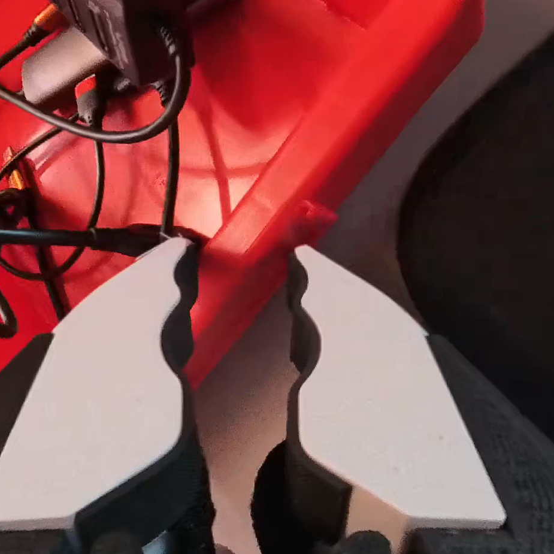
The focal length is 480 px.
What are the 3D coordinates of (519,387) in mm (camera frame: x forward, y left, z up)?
(136, -65, -31)

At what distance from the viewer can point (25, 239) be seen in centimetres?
14.0

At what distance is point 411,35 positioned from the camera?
117 mm

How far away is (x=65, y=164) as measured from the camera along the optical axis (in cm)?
22.8

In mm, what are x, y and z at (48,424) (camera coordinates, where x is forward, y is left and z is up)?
(73, 36, -23)

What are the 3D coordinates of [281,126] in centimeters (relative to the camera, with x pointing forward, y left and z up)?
(17.7, 0.0, 5.4)

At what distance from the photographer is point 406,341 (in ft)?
0.306

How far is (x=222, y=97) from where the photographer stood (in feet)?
0.620

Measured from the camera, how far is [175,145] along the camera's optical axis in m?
0.167

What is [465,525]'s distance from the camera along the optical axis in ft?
0.207

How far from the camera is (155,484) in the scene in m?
0.067

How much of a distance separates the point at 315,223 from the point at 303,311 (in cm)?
4.5

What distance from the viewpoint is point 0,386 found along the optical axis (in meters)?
0.079
